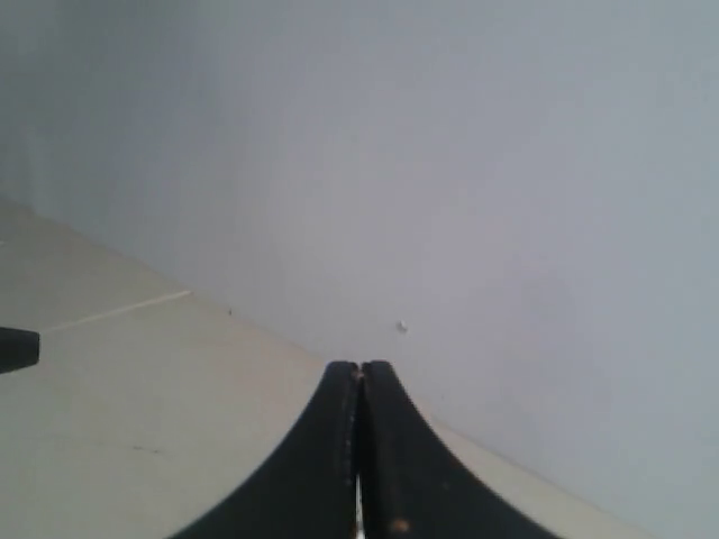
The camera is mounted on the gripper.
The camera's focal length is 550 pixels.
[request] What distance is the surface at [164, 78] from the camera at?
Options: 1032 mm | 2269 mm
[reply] 1032 mm
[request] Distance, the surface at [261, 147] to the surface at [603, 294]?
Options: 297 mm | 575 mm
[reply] 575 mm
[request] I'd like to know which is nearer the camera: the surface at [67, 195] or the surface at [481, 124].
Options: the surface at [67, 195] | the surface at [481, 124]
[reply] the surface at [481, 124]
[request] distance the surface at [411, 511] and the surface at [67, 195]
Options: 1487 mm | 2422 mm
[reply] 1487 mm
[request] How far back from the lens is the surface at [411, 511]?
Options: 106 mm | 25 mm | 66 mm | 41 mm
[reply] 66 mm
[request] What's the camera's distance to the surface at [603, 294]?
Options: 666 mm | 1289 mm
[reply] 666 mm
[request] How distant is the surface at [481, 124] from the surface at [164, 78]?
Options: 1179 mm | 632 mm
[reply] 632 mm
